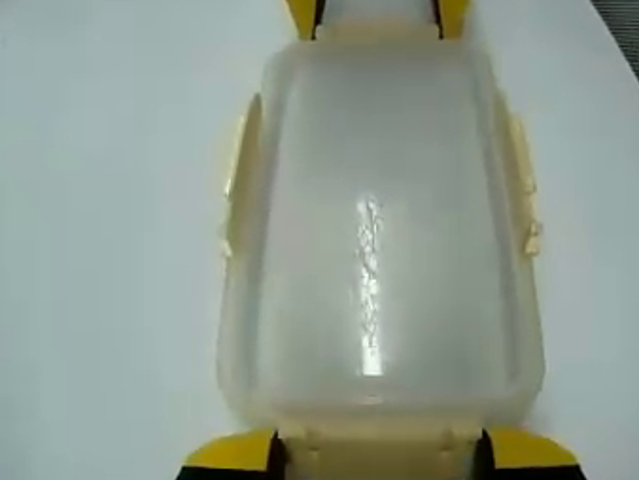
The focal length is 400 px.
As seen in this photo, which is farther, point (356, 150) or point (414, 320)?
point (356, 150)

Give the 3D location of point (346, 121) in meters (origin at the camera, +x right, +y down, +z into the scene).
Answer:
(0.010, -0.048, 0.160)

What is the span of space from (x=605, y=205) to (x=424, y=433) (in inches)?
4.86

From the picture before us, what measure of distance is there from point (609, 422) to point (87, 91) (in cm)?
33.4

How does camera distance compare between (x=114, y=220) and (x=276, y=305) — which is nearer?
(x=276, y=305)

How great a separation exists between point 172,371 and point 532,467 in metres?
0.127

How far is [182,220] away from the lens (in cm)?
16.9

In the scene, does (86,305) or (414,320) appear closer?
(414,320)

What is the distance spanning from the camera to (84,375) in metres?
0.148

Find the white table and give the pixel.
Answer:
(50, 225)

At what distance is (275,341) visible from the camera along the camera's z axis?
129 mm

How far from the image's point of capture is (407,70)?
0.550ft

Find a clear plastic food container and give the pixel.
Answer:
(379,242)

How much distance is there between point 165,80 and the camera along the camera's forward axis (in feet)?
0.694

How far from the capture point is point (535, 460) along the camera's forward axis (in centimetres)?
7.7

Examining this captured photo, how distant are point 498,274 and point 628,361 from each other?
0.066 metres

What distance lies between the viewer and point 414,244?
13.4 cm

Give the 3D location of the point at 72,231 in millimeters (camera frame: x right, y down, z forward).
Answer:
(-129, -5, 179)

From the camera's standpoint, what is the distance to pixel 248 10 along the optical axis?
22.9 cm
